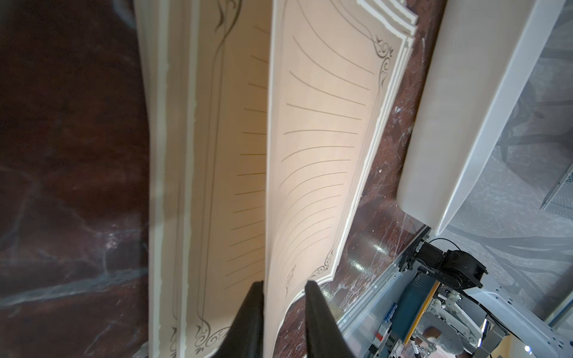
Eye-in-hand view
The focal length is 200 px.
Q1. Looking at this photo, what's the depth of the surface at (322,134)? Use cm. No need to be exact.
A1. about 16 cm

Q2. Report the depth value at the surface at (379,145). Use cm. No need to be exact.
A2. about 23 cm

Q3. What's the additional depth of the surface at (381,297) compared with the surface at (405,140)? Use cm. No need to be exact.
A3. about 28 cm

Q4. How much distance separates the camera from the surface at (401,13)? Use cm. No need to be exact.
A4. about 16 cm

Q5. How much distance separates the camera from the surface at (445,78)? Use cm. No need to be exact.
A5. about 22 cm

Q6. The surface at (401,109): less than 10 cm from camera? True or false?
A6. false

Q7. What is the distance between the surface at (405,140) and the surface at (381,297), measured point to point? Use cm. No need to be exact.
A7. about 47 cm

